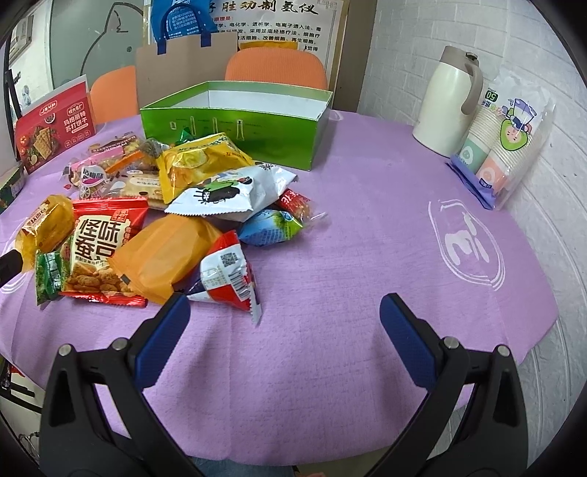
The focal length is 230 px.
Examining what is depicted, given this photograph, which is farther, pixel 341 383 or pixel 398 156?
pixel 398 156

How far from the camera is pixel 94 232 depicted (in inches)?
5.40

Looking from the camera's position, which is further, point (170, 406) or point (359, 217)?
point (359, 217)

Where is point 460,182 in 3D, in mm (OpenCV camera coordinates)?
(327, -89, 316)

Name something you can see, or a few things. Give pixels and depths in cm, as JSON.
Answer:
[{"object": "green box", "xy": [235, 121], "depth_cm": 25.0}]

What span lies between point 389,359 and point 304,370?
61 mm

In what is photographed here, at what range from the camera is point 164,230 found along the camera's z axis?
0.151 meters

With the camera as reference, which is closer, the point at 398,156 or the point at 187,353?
the point at 187,353

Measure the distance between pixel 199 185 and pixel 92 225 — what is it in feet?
0.338

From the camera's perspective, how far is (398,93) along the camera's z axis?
636 millimetres

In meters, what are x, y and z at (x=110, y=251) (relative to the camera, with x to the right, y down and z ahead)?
(-0.141, 0.017, 0.145)

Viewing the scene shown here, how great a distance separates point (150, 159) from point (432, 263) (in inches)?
12.63

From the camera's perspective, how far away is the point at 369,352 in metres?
0.131

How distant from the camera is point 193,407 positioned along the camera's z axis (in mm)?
98

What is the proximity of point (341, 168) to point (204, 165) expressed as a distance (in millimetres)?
177

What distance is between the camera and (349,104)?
100.8cm

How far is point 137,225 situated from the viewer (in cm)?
16.5

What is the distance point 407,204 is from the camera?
9.75 inches
